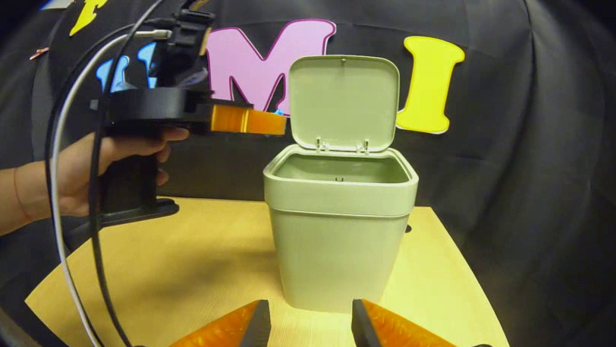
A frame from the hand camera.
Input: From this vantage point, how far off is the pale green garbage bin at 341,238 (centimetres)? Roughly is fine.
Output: 30 cm.
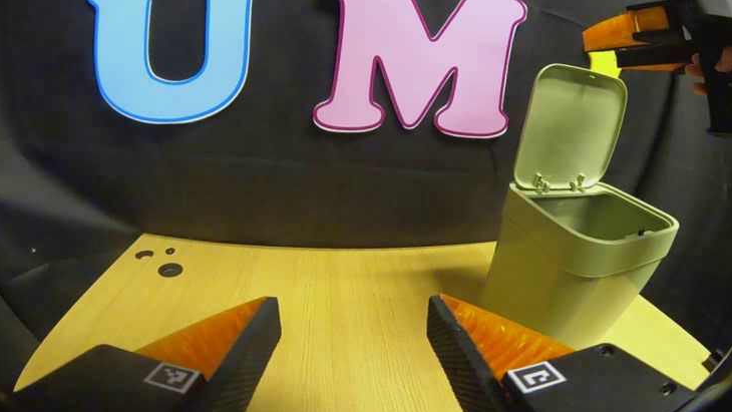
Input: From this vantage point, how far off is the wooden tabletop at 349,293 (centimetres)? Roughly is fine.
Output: 58 cm.
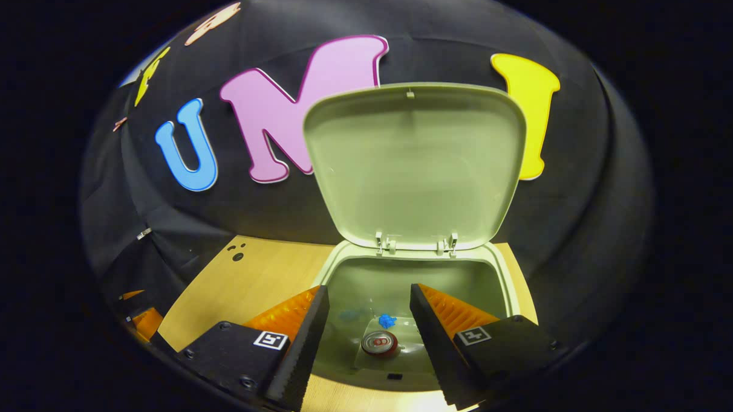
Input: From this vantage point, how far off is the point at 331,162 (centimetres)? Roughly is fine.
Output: 18 cm.
